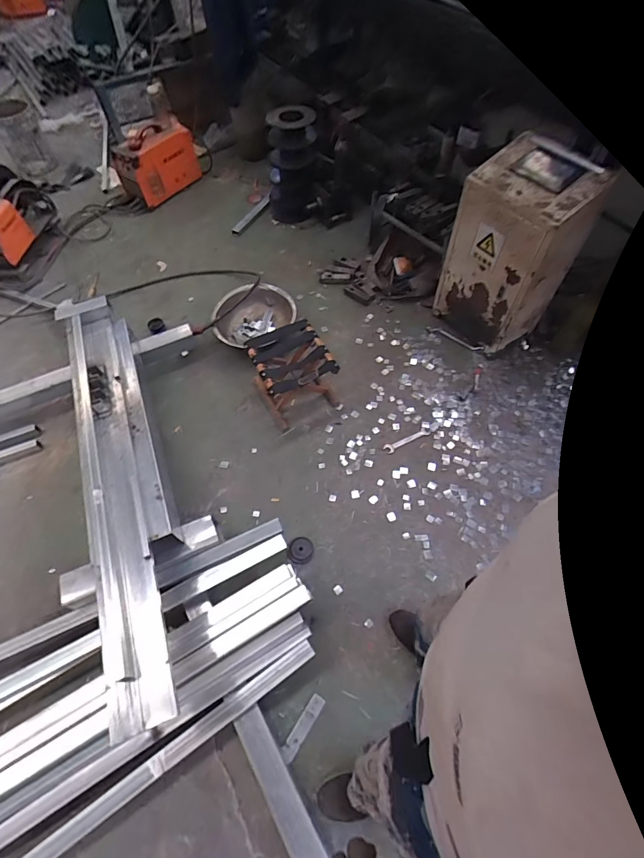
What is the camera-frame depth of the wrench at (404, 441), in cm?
169.2
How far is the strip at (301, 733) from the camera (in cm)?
118.2
